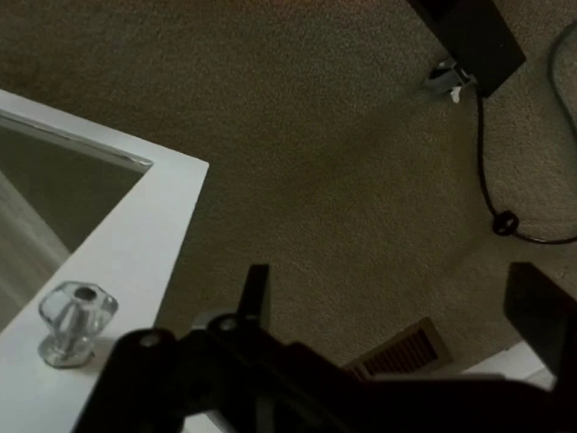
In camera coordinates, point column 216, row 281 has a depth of 78.2 centimetres.
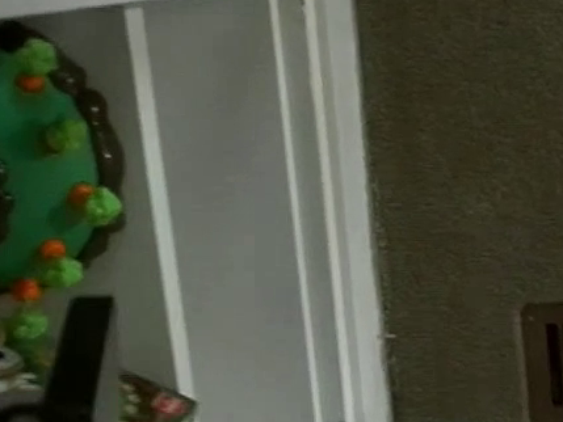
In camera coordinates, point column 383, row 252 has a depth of 101.7 centimetres.
